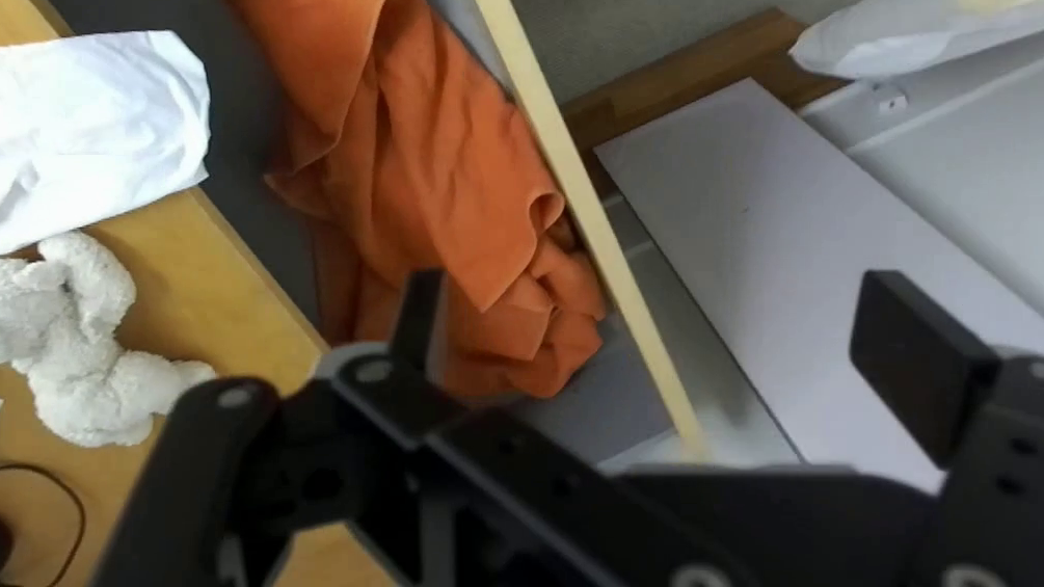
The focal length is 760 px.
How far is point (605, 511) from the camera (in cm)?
7.9
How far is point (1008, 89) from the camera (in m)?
1.31
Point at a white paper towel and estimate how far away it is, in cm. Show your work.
Pixel: (33, 136)
Opposite edges: (17, 46), (34, 241)
Size in the image = sqrt((34 - 17)**2 + (241 - 46)**2) = 196 px
True size ~ 13.0 cm
Depth = focal length * true size / size in the image = 760 * 13.0 / 196 = 50.4 cm
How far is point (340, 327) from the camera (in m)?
0.90
